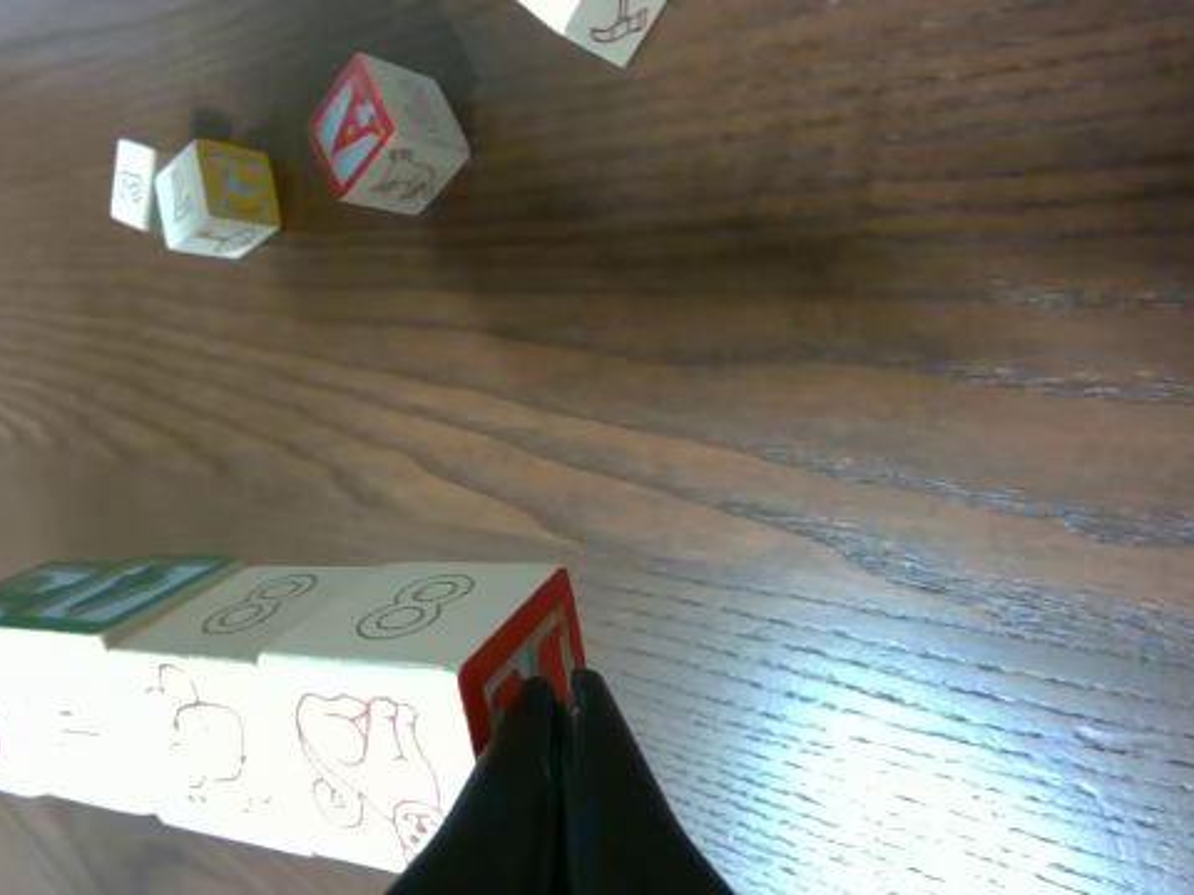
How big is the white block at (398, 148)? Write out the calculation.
True span ≈ 4.0 cm
Edge pixels: (328, 95), (445, 183)
Span in pixels = √((445 − 328)² + (183 − 95)²) = 146 px
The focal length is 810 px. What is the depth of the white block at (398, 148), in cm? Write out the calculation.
Depth = focal length × true span / span in pixels = 810 × 4.0 / 146 = 22.2 cm
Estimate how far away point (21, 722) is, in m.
0.129
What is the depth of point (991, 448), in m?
0.159
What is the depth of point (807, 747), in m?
0.187
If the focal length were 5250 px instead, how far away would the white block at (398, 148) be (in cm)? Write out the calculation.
Depth = focal length × true span / span in pixels = 5250 × 4.0 / 146 = 143.8 cm
